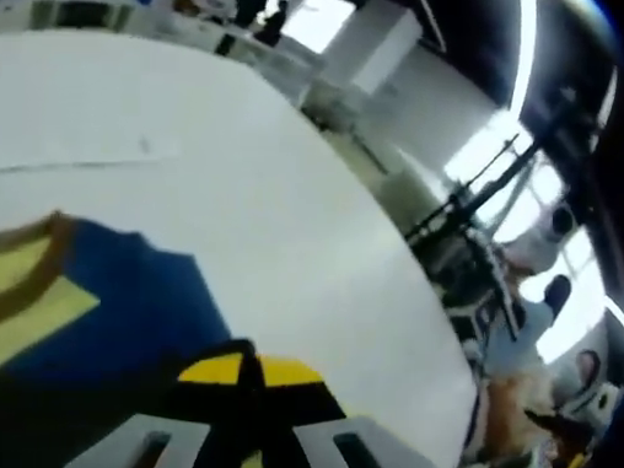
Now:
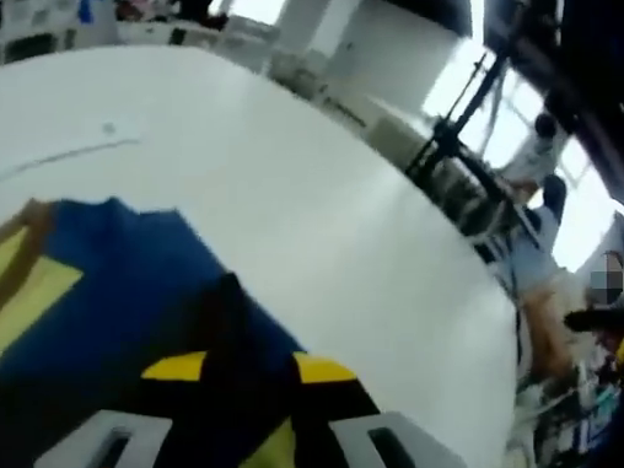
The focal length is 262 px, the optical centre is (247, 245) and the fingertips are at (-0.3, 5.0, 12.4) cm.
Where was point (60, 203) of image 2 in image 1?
[86, 223]
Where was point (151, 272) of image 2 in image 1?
[160, 313]
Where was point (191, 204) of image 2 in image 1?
[204, 245]
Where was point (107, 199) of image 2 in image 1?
[131, 232]
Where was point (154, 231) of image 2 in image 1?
[169, 274]
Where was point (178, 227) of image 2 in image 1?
[191, 275]
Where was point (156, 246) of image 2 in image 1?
[168, 289]
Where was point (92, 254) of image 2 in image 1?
[109, 284]
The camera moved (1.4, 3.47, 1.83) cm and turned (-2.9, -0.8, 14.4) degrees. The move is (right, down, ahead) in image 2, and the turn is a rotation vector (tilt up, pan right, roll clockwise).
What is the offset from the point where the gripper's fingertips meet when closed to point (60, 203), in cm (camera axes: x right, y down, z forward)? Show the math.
In image 1: (86, 223)
Lens distortion: too large to triangulate
Depth ≈ 15.1 cm
Right of the camera ≈ -13.5 cm
Down from the camera ≈ -3.0 cm
Offset = (right, down, depth) - fingertips = (-13.5, -3.0, 15.1) - (-0.3, 5.0, 12.4) = (-13.2, -8.0, 2.7) cm
Would the fingertips close on that exact spot? no
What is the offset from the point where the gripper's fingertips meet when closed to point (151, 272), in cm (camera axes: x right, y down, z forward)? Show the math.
In image 1: (160, 313)
Lens distortion: too large to triangulate
Depth ≈ 15.1 cm
Right of the camera ≈ -5.9 cm
Down from the camera ≈ 1.6 cm
Offset = (right, down, depth) - fingertips = (-5.9, 1.6, 15.1) - (-0.3, 5.0, 12.4) = (-5.6, -3.4, 2.7) cm
Would the fingertips close on that exact spot? no
